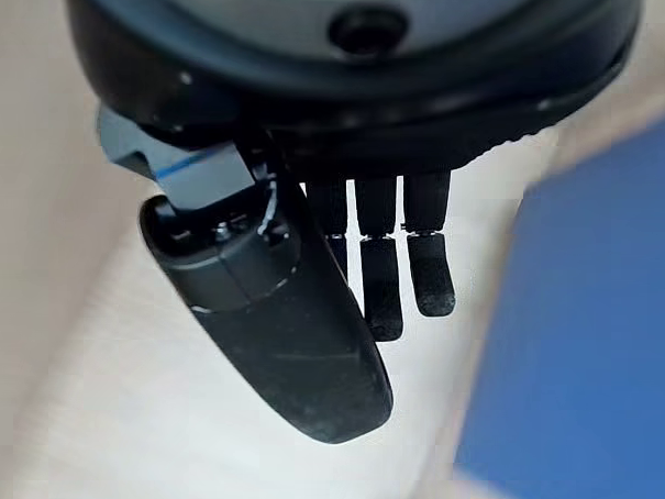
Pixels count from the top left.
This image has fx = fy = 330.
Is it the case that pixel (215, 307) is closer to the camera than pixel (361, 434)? Yes
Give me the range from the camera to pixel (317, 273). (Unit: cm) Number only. 7
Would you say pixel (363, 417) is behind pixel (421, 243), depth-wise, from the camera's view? No
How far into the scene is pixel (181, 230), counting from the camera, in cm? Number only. 6
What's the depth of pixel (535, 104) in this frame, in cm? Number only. 5
